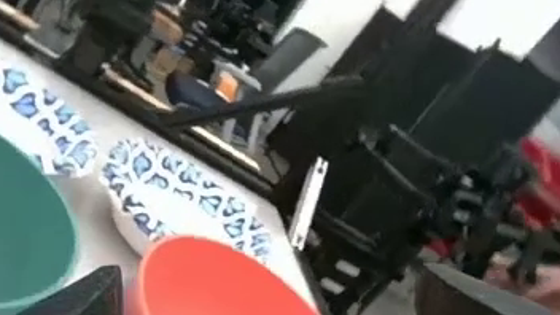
(1) Estimate the extra distance from the camera to the point at (94, 213) compared with the point at (209, 245).
Solution: Around 129 mm, I think.
(2) Estimate the extra distance from the camera to the point at (250, 42) compared with the point at (213, 107).
Solution: Around 1275 mm, I think.
(3) Estimate the extra distance from the camera to the point at (72, 53) compared with the point at (521, 309).
Solution: Around 603 mm, I think.
(4) need distance the point at (521, 309) to the point at (72, 53)
Solution: Approximately 703 mm.
